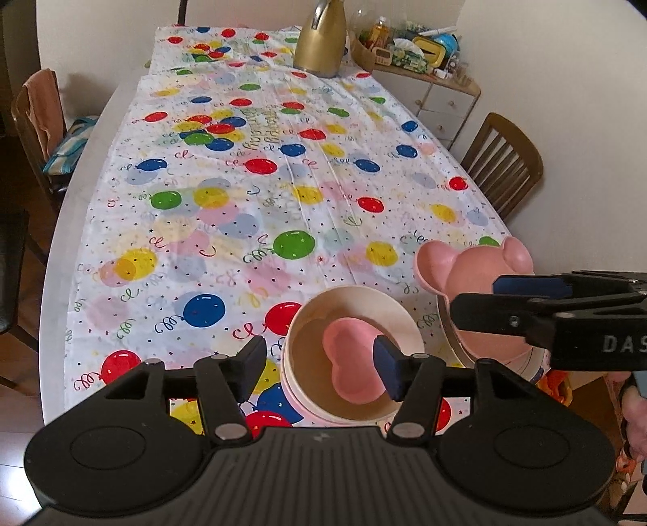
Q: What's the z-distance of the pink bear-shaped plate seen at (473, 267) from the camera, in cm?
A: 36.8 centimetres
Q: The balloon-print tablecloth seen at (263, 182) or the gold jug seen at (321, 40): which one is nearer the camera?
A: The balloon-print tablecloth
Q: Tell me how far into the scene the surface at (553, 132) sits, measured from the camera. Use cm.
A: 80.7 centimetres
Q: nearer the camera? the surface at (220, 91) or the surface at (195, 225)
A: The surface at (195, 225)
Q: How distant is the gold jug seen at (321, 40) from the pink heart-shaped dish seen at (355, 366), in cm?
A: 81.9 centimetres
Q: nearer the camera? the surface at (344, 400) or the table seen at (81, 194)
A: The surface at (344, 400)
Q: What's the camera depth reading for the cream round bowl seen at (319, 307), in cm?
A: 24.2 centimetres
